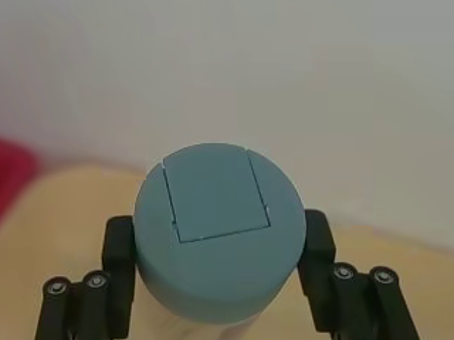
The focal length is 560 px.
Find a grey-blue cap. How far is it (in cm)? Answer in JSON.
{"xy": [214, 225], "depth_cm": 16.1}
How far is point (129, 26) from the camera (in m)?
0.349
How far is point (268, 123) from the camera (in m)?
0.369
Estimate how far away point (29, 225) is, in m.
0.380
